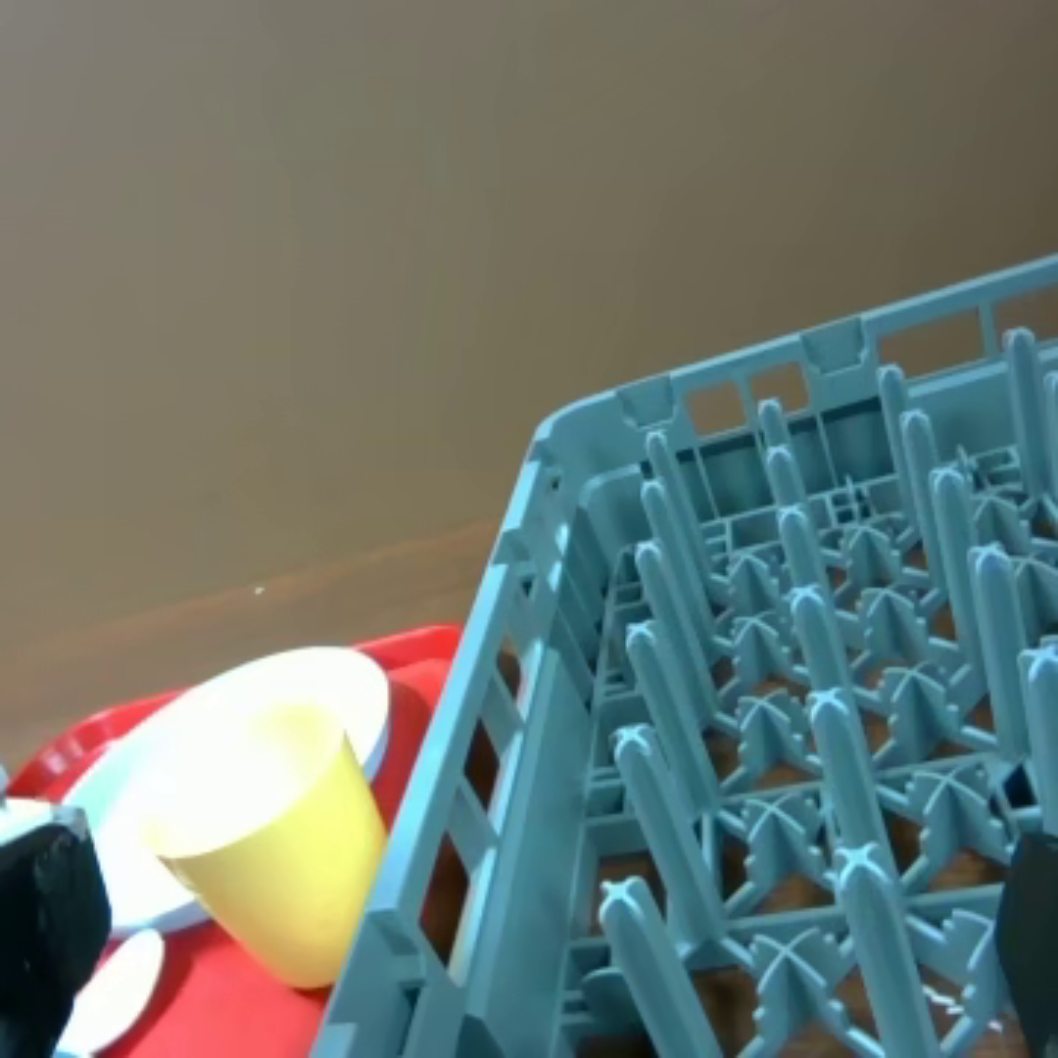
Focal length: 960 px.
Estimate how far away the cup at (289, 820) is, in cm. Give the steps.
Actual span ≈ 6.6 cm
Opposite edges: (204, 902), (357, 756)
Span in the image = √((357 − 204)² + (902 − 756)²) = 211 px
Distance from the camera = focal length × actual span / span in the image = 960 × 6.6 / 211 = 30.0 cm
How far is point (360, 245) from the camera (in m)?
0.597
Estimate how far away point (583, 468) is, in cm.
48.9
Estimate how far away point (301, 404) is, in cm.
65.2
